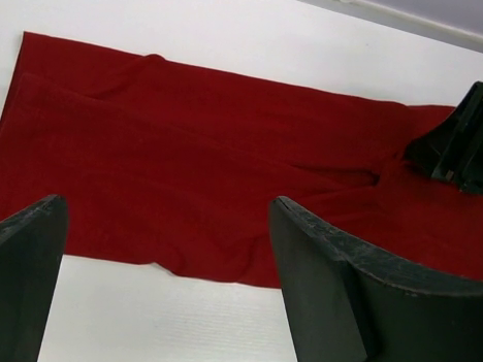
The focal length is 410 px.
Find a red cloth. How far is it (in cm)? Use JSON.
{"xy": [168, 157], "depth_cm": 41.1}
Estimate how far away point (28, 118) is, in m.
0.379
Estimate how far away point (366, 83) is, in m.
0.501
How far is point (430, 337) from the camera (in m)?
0.055
